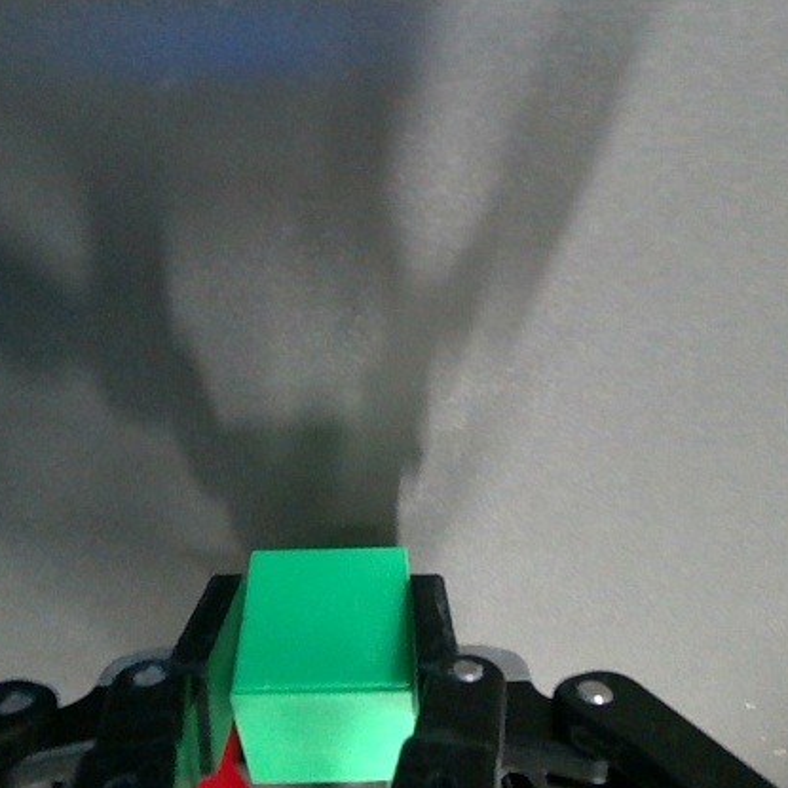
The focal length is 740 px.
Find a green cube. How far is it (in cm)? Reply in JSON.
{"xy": [323, 675], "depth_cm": 13.5}
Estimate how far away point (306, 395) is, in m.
0.157
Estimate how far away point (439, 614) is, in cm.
14.0
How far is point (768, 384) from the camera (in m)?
0.158
